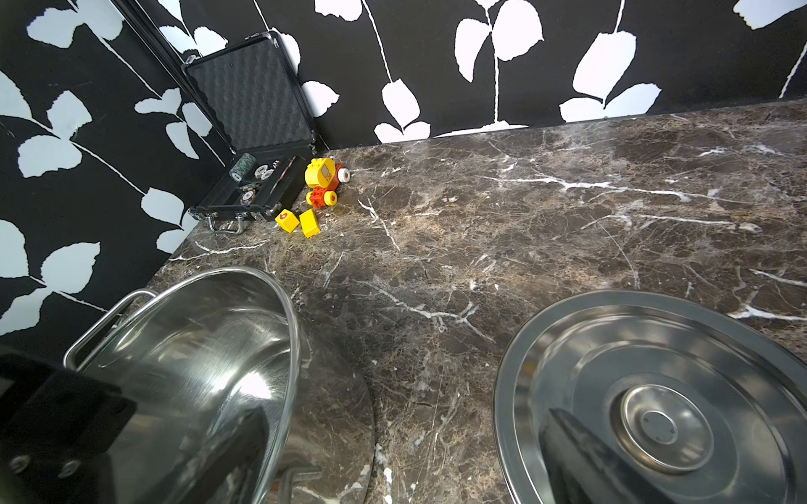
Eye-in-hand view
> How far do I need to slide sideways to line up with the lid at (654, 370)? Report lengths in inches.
right: 9.1 inches
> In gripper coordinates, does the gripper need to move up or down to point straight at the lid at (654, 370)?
down
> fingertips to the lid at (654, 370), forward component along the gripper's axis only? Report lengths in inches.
approximately 5.0 inches
